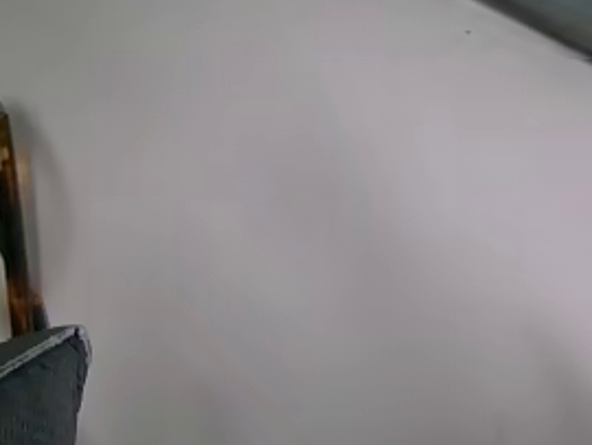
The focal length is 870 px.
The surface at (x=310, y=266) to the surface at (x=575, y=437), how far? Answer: 6.3 centimetres
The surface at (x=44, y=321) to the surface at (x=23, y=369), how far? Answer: 7.8 centimetres
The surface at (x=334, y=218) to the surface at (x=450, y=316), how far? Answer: 3.3 centimetres
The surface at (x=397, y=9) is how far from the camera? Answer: 24.2 centimetres
